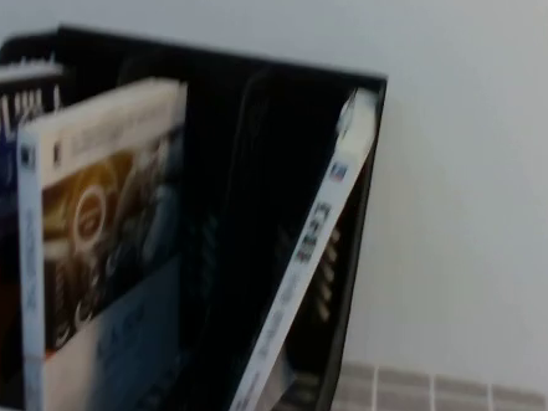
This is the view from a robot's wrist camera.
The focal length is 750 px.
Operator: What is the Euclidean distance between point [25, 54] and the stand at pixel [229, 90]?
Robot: approx. 14.1 cm
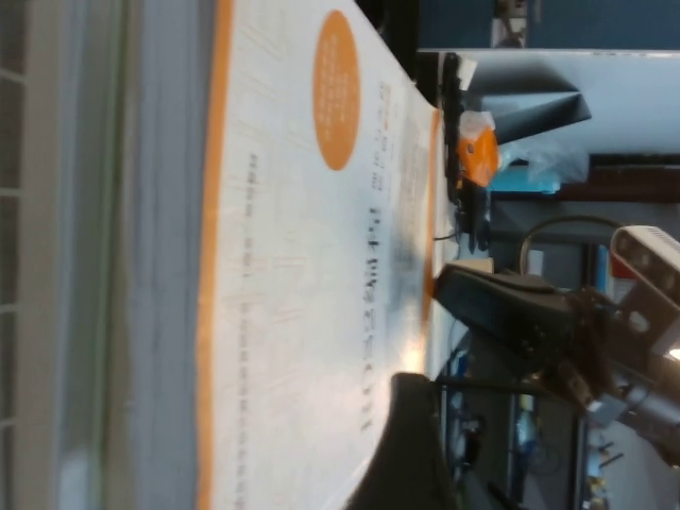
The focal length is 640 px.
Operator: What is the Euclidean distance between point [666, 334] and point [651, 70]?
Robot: approx. 133.7 cm
